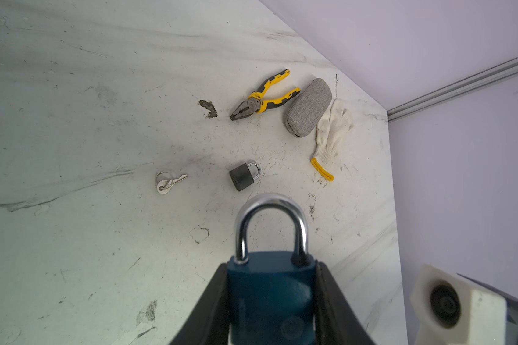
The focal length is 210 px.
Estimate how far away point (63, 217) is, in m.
0.198
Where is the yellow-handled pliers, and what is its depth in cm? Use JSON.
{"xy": [260, 93], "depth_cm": 35.9}
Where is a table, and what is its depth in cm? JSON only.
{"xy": [80, 106], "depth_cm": 22.4}
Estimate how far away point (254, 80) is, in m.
0.379
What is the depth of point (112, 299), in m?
0.206
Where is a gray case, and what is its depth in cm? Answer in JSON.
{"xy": [308, 108], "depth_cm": 39.7}
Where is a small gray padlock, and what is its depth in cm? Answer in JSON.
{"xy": [244, 175], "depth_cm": 31.2}
